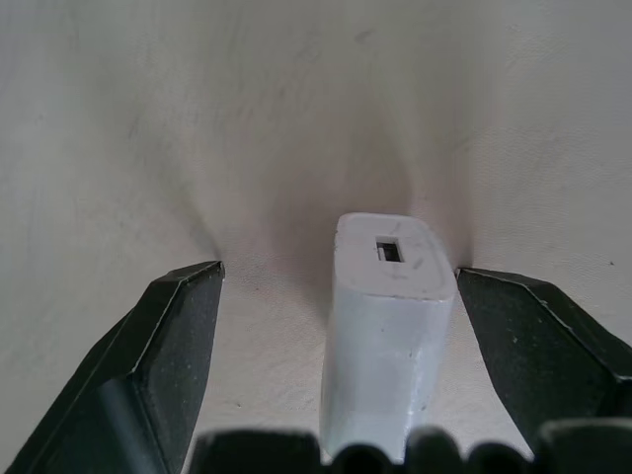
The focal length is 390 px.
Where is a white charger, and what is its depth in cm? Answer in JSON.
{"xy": [393, 276], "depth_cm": 7.8}
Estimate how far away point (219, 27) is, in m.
0.09
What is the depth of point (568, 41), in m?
0.09
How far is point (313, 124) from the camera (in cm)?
9.5
